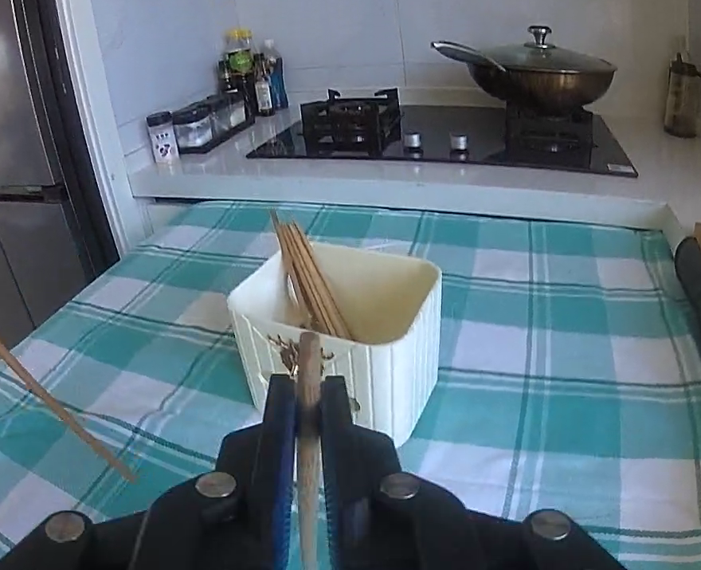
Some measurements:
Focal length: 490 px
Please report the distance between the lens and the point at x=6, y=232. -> 1.155 metres
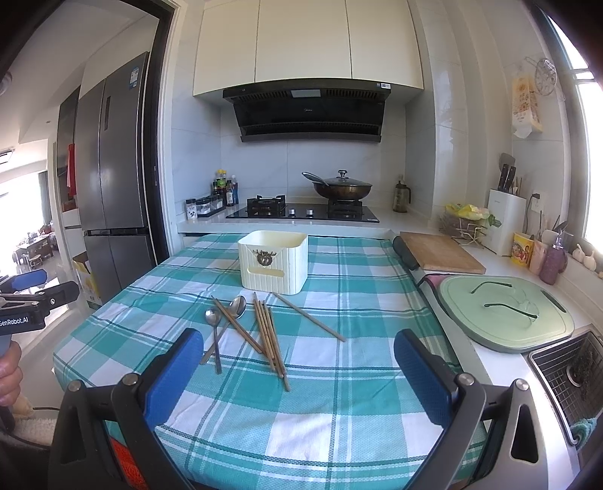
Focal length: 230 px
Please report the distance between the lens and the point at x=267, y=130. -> 1.274 metres
